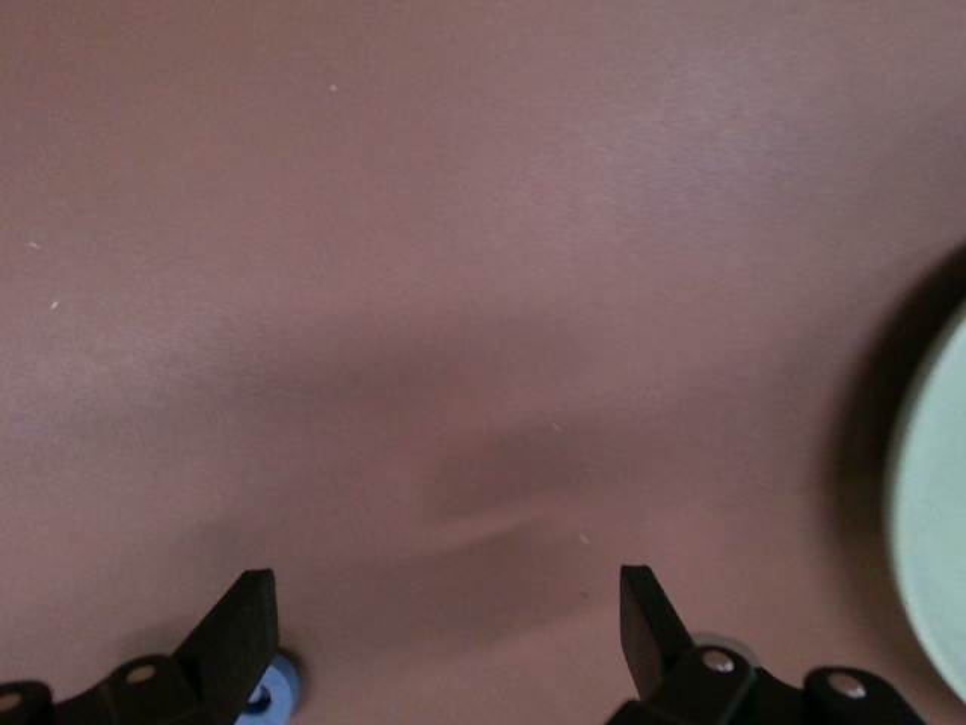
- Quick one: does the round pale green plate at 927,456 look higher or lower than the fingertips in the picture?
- higher
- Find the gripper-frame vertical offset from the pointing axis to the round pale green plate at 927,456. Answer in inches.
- 1.0 in up
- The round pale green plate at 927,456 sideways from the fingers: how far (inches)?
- 6.3 in right
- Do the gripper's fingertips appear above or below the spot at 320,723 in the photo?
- above
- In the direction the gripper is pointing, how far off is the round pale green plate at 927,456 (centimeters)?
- 3.2 cm
